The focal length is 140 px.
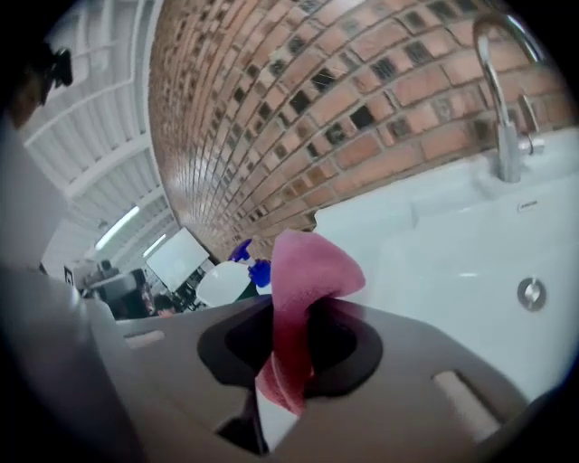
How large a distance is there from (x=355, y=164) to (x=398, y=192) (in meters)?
0.122

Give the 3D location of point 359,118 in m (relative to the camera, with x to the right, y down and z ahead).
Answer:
(0.145, -0.234, 0.230)

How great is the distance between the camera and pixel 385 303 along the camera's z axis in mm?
157

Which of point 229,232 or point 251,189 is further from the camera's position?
point 229,232

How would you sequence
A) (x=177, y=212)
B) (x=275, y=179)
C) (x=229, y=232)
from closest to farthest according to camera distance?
1. (x=275, y=179)
2. (x=229, y=232)
3. (x=177, y=212)

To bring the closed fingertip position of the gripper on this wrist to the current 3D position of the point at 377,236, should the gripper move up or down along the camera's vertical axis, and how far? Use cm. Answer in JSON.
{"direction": "up", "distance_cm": 3.6}

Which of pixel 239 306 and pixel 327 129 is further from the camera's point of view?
pixel 327 129

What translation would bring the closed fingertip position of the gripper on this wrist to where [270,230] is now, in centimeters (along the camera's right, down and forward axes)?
(-10.2, -4.3, 60.9)

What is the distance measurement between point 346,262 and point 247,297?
1.223m

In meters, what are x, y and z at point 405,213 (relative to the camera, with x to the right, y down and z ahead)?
(0.226, -0.028, 0.226)

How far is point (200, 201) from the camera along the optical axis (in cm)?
108.9

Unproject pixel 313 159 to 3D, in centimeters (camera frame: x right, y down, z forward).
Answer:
(6.0, -19.0, 35.4)

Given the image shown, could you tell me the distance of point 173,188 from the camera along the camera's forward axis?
4.922ft

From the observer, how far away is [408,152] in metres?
0.216

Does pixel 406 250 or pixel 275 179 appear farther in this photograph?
pixel 275 179

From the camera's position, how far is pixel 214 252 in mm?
2451

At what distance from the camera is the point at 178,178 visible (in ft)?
3.643

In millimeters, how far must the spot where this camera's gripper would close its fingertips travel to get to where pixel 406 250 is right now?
214

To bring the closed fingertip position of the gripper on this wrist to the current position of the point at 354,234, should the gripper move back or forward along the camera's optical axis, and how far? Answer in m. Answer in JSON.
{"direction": "forward", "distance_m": 0.200}

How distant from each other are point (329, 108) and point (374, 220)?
0.273 metres

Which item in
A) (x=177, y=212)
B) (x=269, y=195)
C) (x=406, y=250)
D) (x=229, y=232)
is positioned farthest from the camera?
(x=177, y=212)

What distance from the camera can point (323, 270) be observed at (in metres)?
0.084

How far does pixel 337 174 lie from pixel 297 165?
12.6 cm

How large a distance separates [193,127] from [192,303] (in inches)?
148.32

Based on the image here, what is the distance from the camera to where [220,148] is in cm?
52.3

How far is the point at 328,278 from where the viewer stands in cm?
8.2

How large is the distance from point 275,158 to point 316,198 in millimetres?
186
